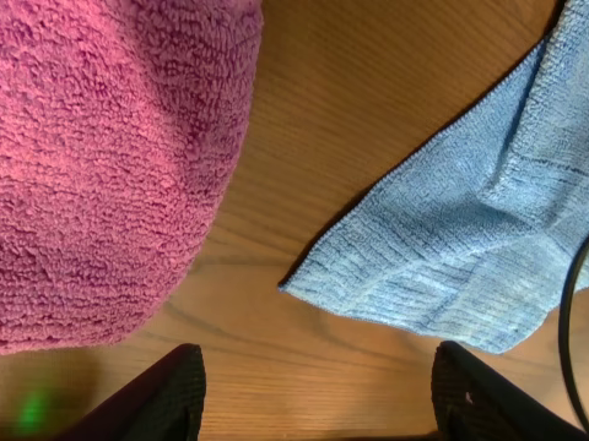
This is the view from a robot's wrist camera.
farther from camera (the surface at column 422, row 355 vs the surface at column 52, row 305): the surface at column 422, row 355
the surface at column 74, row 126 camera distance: 11.2 cm
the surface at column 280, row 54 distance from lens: 18.1 cm
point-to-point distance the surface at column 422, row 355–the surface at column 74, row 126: 34.5 cm
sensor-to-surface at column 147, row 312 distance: 15.7 cm
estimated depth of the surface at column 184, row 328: 25.6 cm
